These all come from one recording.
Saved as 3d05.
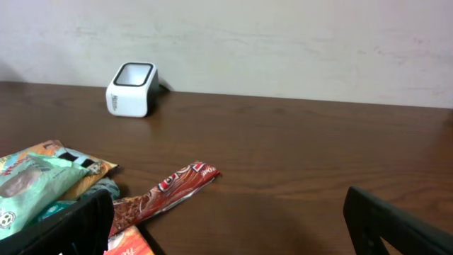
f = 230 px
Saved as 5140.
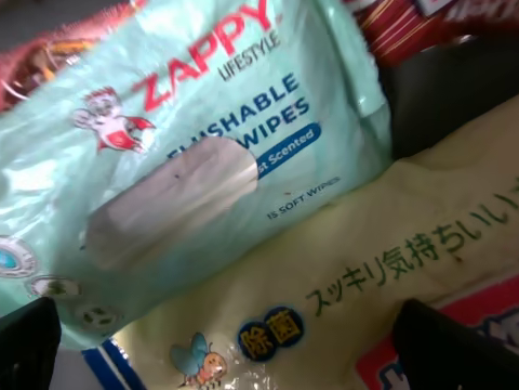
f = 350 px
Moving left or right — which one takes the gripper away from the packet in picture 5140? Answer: right
